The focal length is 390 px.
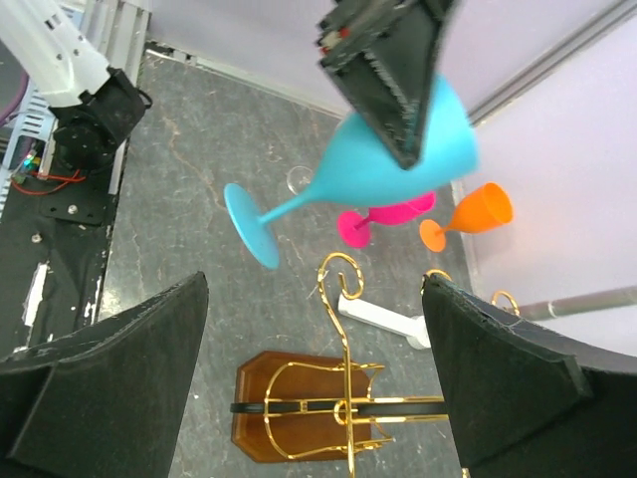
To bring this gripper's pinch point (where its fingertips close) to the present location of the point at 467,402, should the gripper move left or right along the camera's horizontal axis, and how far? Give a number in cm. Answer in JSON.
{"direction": "right", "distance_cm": 4.3}

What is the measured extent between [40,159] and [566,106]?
89.7cm

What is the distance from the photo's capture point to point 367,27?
19.7 cm

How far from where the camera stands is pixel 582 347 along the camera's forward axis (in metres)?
0.081

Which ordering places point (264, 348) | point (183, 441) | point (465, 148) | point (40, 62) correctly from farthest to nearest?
1. point (264, 348)
2. point (183, 441)
3. point (40, 62)
4. point (465, 148)

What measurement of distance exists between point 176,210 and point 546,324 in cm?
66.1

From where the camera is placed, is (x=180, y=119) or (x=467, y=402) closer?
(x=467, y=402)

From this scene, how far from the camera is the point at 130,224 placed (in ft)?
1.717

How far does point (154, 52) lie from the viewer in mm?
650

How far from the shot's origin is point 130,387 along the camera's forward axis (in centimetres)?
8.7

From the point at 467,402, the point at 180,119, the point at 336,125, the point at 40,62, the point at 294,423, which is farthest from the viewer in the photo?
the point at 336,125

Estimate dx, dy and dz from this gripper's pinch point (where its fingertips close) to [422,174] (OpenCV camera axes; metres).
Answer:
(0.070, -0.060, 0.105)

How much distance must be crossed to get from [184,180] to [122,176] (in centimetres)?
8.5

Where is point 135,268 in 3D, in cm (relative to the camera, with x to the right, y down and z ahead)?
(-23.9, 3.7, 50.6)

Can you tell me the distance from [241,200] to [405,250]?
537 mm

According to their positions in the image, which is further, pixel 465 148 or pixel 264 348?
pixel 264 348

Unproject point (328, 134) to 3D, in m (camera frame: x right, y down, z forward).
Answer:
(0.022, -0.213, 0.787)

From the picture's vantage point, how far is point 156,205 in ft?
1.808

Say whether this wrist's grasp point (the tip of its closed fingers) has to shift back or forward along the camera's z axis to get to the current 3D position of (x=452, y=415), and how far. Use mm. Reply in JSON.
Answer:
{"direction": "back", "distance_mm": 32}

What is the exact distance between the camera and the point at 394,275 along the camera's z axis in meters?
0.737

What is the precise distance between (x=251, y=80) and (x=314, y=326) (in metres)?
0.476

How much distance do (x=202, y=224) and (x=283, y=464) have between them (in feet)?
1.147

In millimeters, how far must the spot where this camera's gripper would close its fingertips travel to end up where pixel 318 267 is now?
505

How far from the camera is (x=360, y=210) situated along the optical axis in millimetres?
751

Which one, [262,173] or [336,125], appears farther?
[336,125]

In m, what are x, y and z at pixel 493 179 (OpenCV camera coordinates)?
(0.392, -0.136, 0.867)

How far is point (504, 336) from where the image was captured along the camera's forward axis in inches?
3.43
